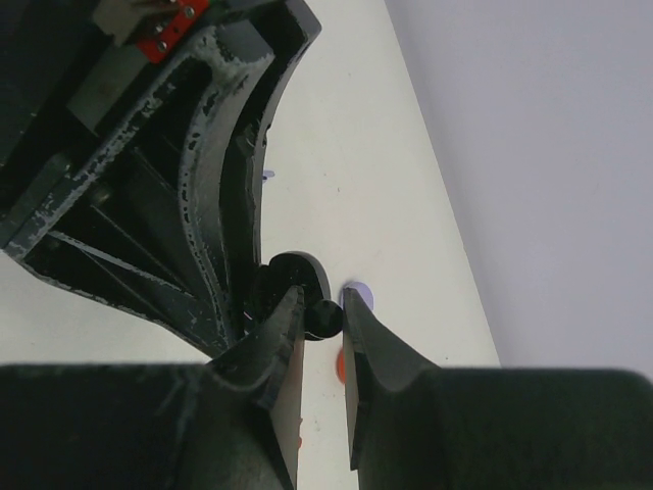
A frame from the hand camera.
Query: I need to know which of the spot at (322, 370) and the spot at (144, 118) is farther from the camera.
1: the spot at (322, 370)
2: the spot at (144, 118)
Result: 1
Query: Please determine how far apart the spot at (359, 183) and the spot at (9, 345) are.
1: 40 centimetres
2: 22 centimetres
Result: 1
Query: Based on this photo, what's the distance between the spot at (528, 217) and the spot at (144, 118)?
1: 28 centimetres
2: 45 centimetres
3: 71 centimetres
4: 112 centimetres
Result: 3
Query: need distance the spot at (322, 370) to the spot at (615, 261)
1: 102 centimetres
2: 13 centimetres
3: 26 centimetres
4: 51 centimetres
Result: 4
